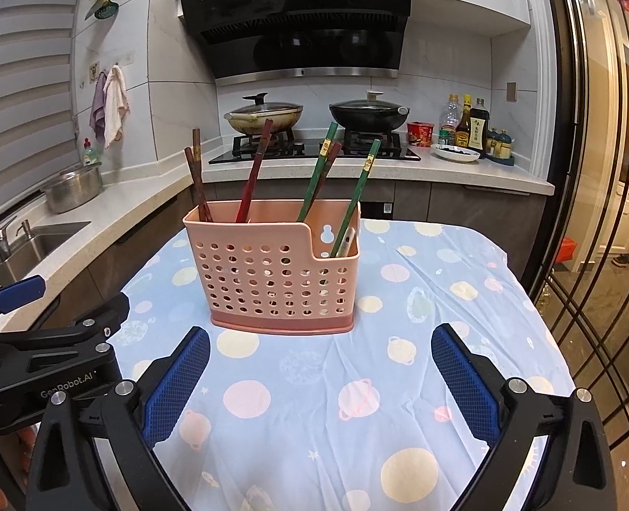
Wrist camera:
viewer distance to point (360, 384) (m): 0.261
camera range to the pink perforated utensil caddy at pixel (274, 265) (m): 0.279
camera range to point (307, 61) (m): 1.043
closest to lens, point (531, 183) or point (262, 408): point (262, 408)
point (525, 338) z-depth (m): 0.283
point (301, 235) vs point (468, 289) nearer: point (301, 235)
dist point (262, 408) to the pink perforated utensil caddy at pixel (274, 265) (m): 0.147
